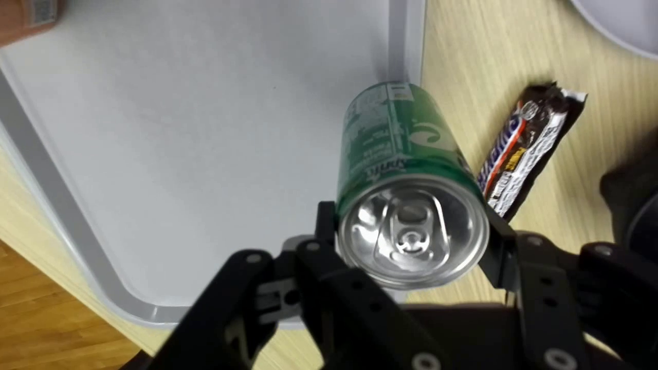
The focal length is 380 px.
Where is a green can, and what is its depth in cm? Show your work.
Pixel: (396, 133)
Endpoints: (337, 186), (478, 186)
Size in the image = 478 − 337 = 141 px
Physical size ≈ 5.3 cm
Distance = focal length × physical size ÷ size in the image = 380 × 5.3 ÷ 141 = 14.3 cm
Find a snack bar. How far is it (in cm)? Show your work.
Pixel: (524, 149)
Endpoints: (502, 129), (549, 159)
Size in the image = √((549 − 502)² + (159 − 129)²) = 56 px
Physical size ≈ 3.7 cm
Distance = focal length × physical size ÷ size in the image = 380 × 3.7 ÷ 56 = 25.1 cm
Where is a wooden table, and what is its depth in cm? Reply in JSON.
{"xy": [570, 206], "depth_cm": 30.8}
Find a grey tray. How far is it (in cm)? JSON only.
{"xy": [195, 133], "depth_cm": 28.3}
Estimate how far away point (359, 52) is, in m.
0.243
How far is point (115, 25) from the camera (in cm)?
24.1
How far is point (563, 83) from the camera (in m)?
0.252
